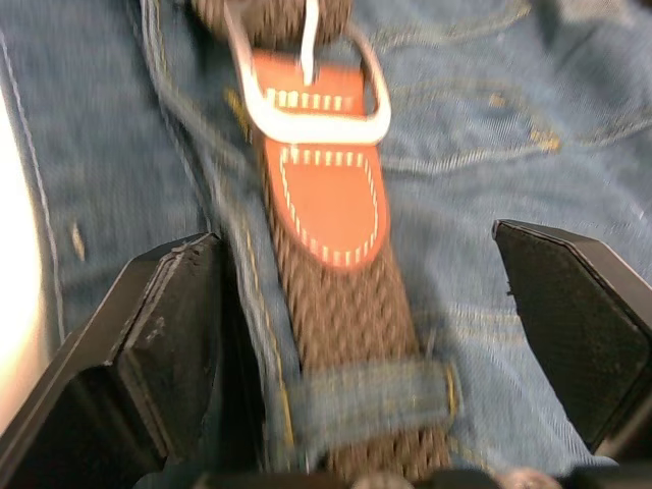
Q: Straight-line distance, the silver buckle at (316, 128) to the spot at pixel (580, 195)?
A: 4.8 in
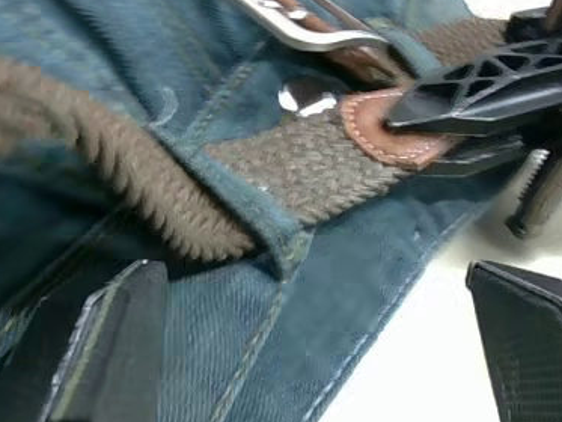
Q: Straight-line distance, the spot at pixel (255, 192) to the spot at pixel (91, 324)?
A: 3.1 in
